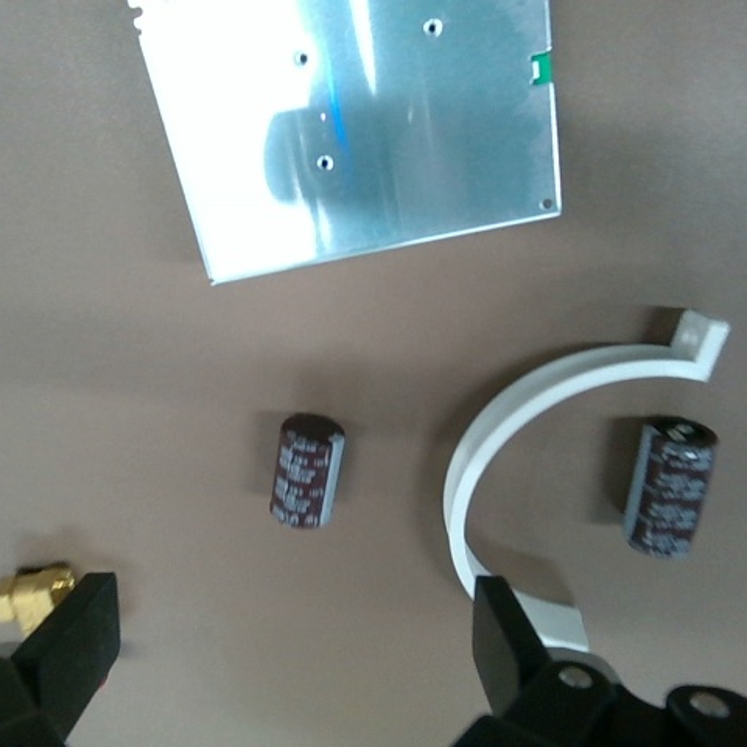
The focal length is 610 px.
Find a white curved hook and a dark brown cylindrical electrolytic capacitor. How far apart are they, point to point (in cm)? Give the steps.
White curved hook: at (690, 358), depth ≈ 24.9 cm
Dark brown cylindrical electrolytic capacitor: at (313, 439), depth ≈ 26.8 cm
Offset across the image ≈ 16.1 cm
Depth offset = 26.8 − 24.9 = 1.9 cm
Straight-line distance = √(offset across the image² + depth offset²) = √(16.1² + 1.9²) = 16.2 cm
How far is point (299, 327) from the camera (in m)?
0.273
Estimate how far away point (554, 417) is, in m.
0.287
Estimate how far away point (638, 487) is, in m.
0.283
